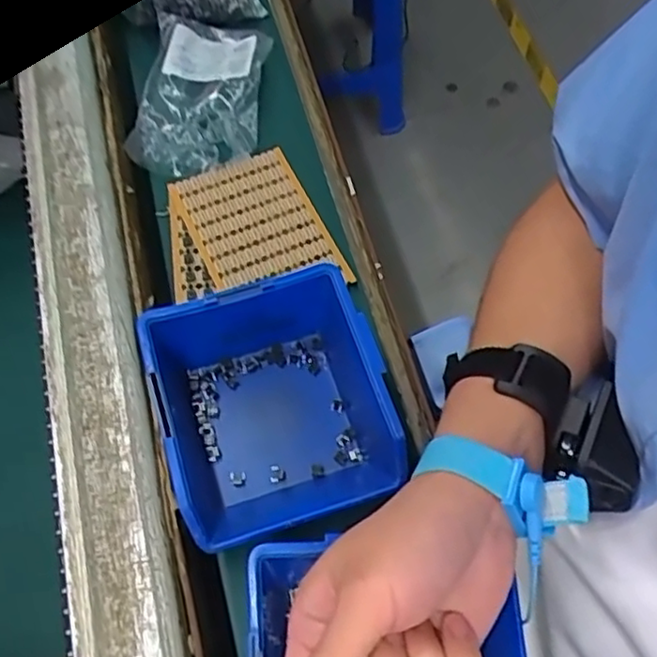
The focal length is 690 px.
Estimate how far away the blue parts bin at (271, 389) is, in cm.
39.4
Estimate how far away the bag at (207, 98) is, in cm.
53.5
